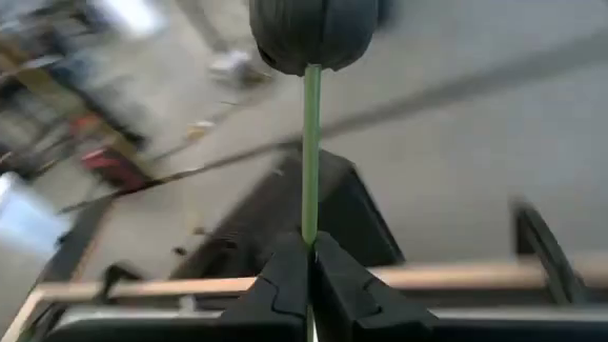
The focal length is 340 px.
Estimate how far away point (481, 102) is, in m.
1.484
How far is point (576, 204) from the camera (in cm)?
103.2
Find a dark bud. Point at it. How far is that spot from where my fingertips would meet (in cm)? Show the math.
Where the fingertips would meet: pixel (308, 249), depth ~ 10.9 cm
Dark bud: pixel (309, 32), depth ~ 9.3 cm
Forward = object depth - fingertip depth = 9.3 - 10.9 = -1.6 cm
Right of the fingertips ~ -0.1 cm
Down from the fingertips ~ -6.2 cm
Distance = sqrt(forward**2 + right**2 + down**2) = sqrt((-1.6)**2 + (-0.1)**2 + (-6.2)**2) = 6.4 cm
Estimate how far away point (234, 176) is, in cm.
212.8
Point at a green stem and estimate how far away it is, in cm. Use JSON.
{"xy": [311, 74], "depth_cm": 9.9}
